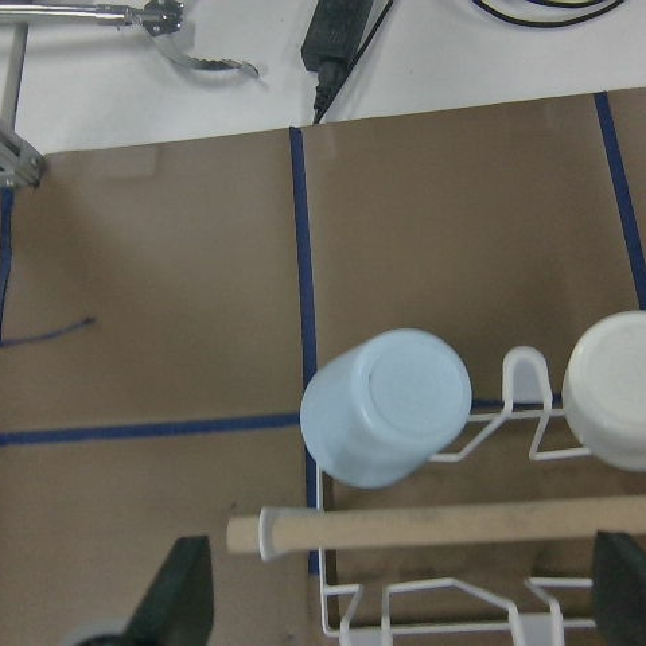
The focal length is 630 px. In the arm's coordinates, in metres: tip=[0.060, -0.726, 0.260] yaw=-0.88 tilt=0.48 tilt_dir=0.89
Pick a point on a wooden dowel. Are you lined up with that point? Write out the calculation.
Wooden dowel: pixel (513, 522)
Where the gripper would land: (409, 550)
Error right in the image: about 0.040 m
Error up in the image: about 0.009 m
Image right, in the arm's axes = (cos(yaw), sin(yaw)) = (cos(-0.88), sin(-0.88)) = (0.637, -0.771)
Image up, in the arm's axes = (-sin(yaw), cos(yaw)) = (0.771, 0.637)
Move = error right * image right + error up * image up = 0.040 * (0.637, -0.771) + 0.009 * (0.771, 0.637) = (0.032, -0.025) m
New position = tip + move = (0.060, -0.726) + (0.032, -0.025) = (0.092, -0.751) m
Distance to move = sqrt(0.032^2 + (-0.025)^2) = 0.041 m
Lined up (within 0.02 m)? 0.041 >= 0.02, so no
